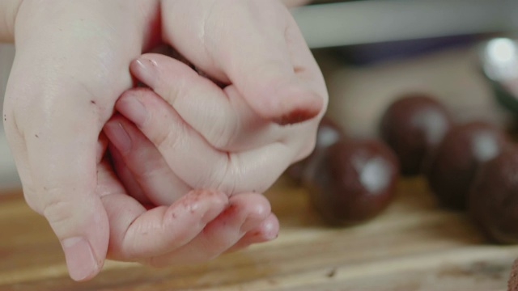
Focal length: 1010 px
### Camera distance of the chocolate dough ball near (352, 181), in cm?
It's 32.6 centimeters away.

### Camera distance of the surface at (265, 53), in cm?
It's 21.9 centimeters away.

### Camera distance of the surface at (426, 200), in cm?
It's 35.5 centimeters away.

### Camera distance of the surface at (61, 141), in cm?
It's 21.9 centimeters away.

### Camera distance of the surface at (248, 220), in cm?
It's 22.7 centimeters away.

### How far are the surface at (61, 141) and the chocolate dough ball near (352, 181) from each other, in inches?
Roughly 5.1 inches in a straight line.

